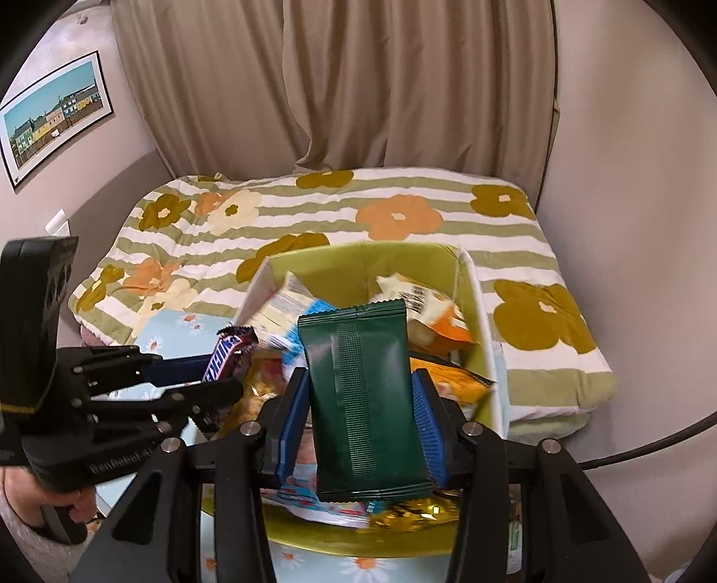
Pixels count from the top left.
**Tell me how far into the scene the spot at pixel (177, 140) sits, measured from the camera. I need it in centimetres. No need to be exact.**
121 cm.

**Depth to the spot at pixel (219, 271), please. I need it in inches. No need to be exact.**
33 in.

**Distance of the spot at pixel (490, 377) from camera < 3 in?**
Nope.

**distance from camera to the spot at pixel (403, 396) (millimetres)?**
108 mm.

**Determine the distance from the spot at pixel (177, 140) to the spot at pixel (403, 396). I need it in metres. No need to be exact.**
1.93 m.

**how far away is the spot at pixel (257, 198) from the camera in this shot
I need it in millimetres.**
1087 mm.

